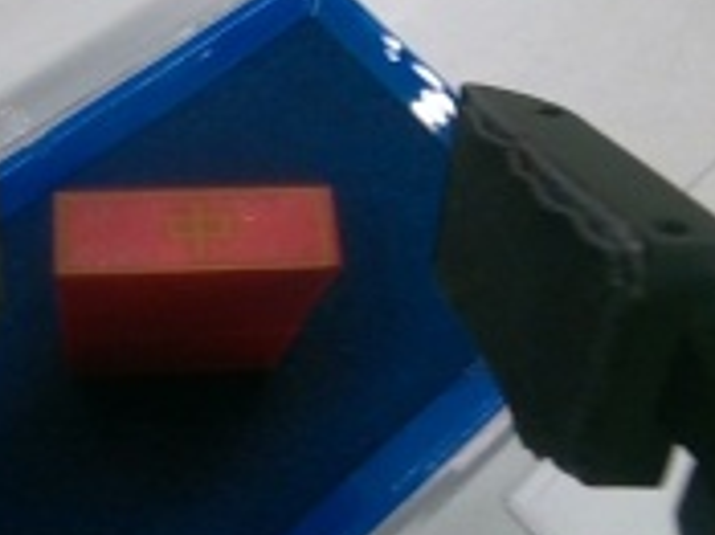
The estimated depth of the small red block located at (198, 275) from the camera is 3.9 in.
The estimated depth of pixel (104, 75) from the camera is 6.7 in.
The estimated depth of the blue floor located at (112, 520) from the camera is 4.9 in.
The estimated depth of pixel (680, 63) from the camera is 8.0 in.
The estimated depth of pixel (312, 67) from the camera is 6.5 in.
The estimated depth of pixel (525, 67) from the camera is 7.6 in.
